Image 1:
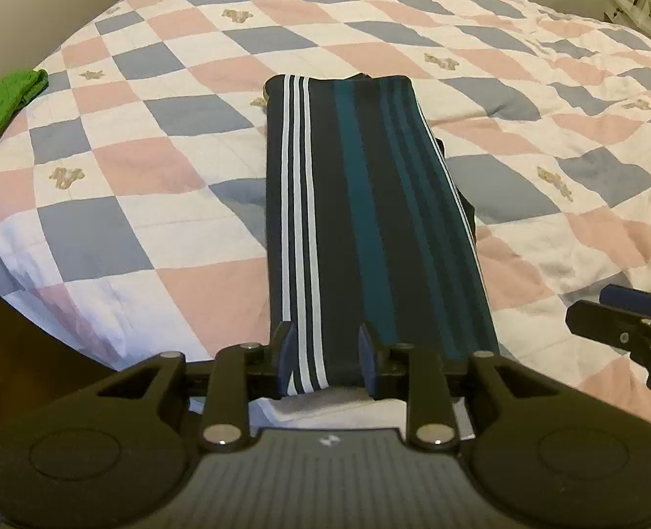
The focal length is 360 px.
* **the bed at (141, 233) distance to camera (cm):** 41.6
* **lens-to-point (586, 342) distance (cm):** 36.9
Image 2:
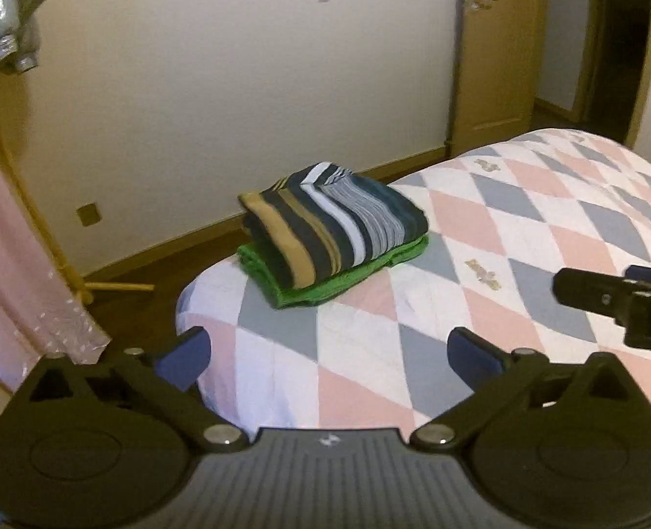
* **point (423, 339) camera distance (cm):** 51.2
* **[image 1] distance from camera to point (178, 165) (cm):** 48.3
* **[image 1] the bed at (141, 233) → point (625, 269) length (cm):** 67.3
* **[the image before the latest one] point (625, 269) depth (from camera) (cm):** 40.1
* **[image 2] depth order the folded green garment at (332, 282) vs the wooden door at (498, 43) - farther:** wooden door
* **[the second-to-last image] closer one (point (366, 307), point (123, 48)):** point (366, 307)
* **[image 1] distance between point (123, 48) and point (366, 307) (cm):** 83.0
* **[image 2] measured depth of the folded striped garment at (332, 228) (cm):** 58.4
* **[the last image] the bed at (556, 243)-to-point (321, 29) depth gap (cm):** 67.4
